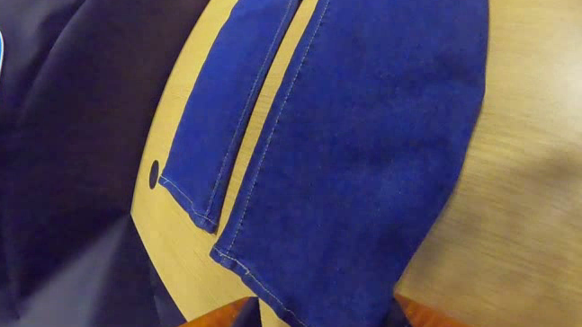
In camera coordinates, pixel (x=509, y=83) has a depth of 0.114 meters.
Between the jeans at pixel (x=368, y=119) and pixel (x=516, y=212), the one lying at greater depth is the jeans at pixel (x=368, y=119).
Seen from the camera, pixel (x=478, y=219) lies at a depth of 0.116 meters.
